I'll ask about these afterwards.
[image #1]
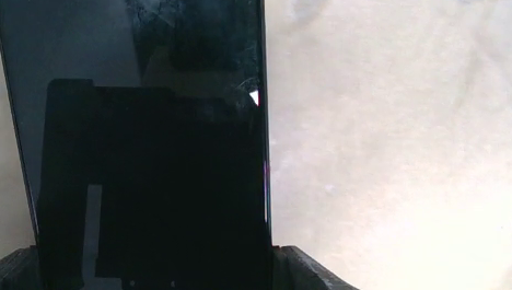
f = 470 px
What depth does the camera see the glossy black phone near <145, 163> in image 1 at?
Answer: 13.1 cm.
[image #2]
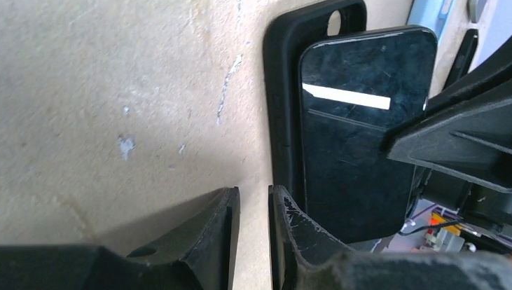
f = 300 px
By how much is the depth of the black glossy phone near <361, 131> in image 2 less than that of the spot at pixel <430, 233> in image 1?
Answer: 7.9 cm.
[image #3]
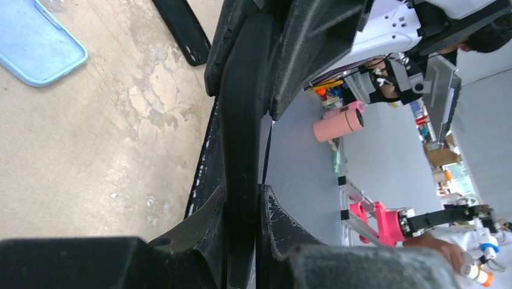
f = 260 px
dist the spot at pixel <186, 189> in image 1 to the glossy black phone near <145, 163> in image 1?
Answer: 1.4 cm.
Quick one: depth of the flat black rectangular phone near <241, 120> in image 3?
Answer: 7.6 cm.
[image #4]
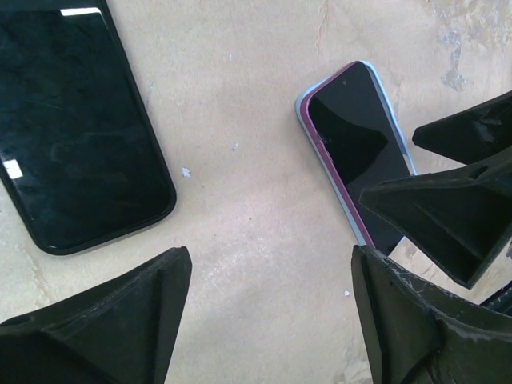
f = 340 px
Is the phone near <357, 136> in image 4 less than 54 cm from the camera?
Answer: Yes.
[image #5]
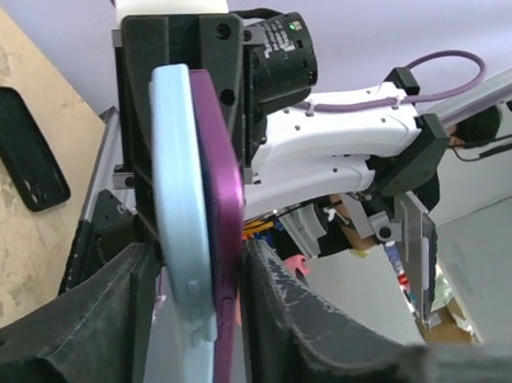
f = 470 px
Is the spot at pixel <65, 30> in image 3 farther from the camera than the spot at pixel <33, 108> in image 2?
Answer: Yes.
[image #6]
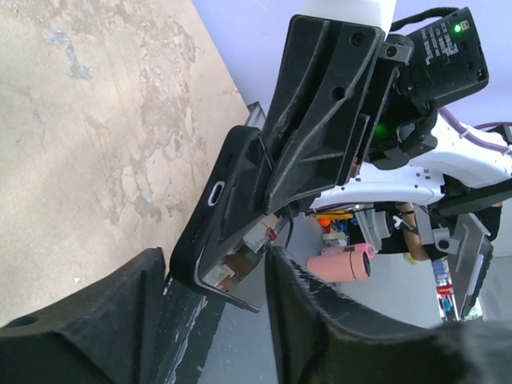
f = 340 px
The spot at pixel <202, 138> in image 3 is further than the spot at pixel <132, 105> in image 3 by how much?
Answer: 8.5 cm.
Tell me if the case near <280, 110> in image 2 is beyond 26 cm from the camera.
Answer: No.
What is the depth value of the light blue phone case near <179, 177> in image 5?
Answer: 12.0 cm.
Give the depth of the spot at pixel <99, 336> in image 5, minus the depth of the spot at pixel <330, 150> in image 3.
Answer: -78.1 cm.
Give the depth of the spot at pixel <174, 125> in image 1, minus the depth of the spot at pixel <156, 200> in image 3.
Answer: -19.7 cm.
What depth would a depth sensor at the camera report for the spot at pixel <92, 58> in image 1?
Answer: 12.3 cm.
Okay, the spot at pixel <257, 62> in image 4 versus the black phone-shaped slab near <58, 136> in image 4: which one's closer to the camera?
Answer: The black phone-shaped slab near <58, 136> in image 4.
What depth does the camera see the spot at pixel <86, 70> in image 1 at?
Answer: 12.3 cm.
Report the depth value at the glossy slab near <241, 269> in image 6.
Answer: 18.6 cm.
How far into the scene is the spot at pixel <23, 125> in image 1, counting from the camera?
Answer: 12.2 cm.
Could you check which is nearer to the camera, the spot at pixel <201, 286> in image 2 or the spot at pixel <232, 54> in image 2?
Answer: The spot at pixel <201, 286> in image 2.
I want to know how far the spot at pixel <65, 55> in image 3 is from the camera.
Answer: 28.6 cm.
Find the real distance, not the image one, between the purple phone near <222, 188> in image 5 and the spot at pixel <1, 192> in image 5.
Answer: 42.5 cm.
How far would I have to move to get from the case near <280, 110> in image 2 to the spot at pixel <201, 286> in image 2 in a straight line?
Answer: 9.2 cm.
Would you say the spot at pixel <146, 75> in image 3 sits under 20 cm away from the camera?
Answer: No.
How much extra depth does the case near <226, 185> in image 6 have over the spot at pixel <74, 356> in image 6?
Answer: 9.6 cm.
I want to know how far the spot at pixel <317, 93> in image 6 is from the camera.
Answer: 20.3 cm.
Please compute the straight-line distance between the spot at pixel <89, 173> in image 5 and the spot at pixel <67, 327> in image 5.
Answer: 59.0 cm.
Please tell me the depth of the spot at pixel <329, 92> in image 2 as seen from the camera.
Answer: 14.6 cm.
